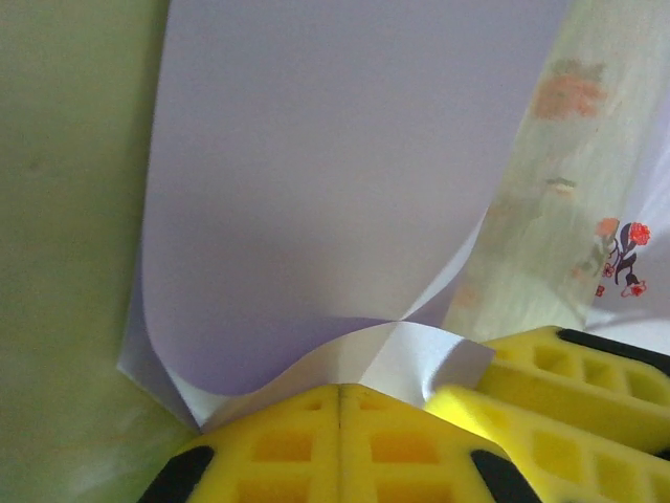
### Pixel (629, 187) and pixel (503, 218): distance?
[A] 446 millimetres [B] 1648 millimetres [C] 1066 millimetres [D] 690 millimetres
[A]

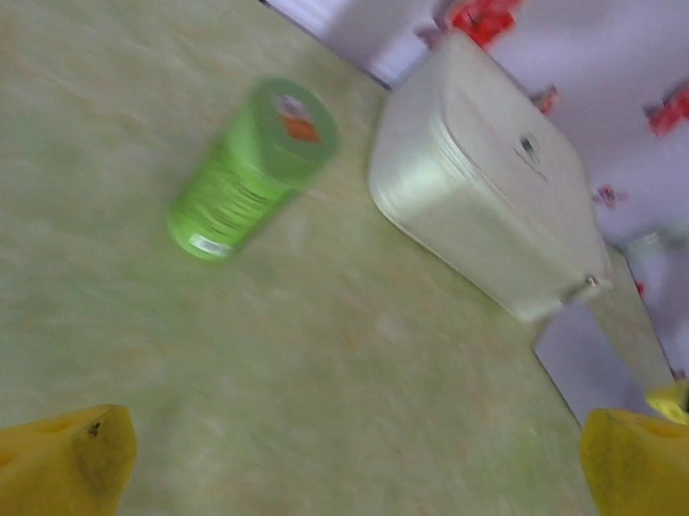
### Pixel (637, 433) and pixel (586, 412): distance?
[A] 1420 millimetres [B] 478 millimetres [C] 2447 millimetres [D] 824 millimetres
[B]

